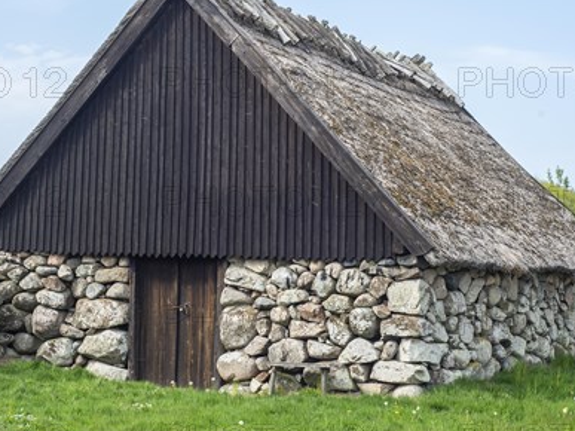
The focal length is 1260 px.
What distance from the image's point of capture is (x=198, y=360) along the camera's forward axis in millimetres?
17871

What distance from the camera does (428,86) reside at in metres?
25.2

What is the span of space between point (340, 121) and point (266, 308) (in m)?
2.81

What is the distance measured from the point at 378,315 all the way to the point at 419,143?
4.60 meters

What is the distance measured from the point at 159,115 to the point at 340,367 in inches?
185

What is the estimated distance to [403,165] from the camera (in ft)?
59.2

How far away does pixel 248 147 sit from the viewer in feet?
58.0

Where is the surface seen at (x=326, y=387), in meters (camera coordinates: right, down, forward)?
(0.51, 2.26, 16.50)

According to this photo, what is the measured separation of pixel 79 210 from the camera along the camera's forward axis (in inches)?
740

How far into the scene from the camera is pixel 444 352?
54.4 feet

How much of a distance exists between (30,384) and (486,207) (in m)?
7.63

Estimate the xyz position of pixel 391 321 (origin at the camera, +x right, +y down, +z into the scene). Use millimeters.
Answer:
(1346, 1374, 16206)

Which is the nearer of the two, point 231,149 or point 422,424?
point 422,424

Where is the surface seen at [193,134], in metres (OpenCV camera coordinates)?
(-1.35, -1.17, 18.13)

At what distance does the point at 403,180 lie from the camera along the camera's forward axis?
1737 centimetres

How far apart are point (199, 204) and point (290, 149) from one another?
159 centimetres

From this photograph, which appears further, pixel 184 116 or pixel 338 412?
pixel 184 116

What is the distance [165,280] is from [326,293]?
2.73m

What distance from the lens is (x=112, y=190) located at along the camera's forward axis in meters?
18.6

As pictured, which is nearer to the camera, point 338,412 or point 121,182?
point 338,412

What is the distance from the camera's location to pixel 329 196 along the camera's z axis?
17.0m
